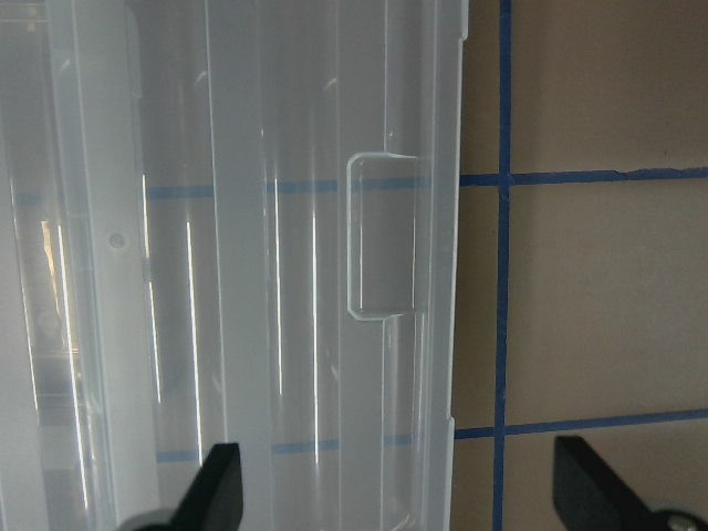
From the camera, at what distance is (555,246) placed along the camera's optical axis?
1.539 ft

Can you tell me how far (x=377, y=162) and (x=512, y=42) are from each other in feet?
0.497

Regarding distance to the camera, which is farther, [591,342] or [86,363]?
[591,342]

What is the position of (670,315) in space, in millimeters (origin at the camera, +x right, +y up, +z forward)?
(302, -48, 493)

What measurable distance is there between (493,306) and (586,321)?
0.303 ft

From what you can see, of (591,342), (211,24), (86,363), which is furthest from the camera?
(591,342)

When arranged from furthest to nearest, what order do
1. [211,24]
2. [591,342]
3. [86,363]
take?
[591,342], [86,363], [211,24]

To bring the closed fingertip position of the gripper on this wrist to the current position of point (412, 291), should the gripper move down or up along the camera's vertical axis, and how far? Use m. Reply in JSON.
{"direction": "up", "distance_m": 0.034}

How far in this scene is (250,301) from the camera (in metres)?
0.451

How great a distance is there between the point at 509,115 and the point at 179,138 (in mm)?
279

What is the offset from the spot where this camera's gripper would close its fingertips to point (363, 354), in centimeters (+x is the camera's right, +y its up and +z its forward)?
(-0.5, -2.4, 31.0)

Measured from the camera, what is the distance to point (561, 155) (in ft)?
1.493

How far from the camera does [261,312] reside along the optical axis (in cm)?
45.4

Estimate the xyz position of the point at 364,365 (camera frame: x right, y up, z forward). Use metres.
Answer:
(0.007, -0.092, 0.472)

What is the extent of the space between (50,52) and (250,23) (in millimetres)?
156

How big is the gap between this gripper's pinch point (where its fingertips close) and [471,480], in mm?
388

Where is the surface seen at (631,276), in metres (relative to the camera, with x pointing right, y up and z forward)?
(0.257, -0.010, 0.481)

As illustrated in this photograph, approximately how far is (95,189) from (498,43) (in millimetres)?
355

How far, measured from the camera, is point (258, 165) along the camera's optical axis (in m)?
0.432

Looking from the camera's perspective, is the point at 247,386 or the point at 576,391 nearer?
the point at 247,386

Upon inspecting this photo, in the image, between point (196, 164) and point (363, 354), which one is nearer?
point (196, 164)

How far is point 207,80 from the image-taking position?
41.6 centimetres

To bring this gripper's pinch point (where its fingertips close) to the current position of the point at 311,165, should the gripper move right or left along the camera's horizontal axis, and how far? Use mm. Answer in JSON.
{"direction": "left", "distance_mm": 50}

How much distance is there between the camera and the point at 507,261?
467 millimetres

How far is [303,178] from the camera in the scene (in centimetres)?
43.7

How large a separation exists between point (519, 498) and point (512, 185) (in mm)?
309

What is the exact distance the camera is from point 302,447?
480 mm
